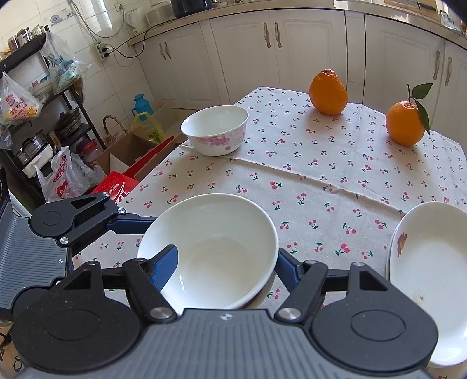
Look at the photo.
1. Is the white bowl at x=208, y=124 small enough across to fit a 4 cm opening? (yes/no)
no
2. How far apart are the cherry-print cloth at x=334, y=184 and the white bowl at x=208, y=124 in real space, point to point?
~24 cm
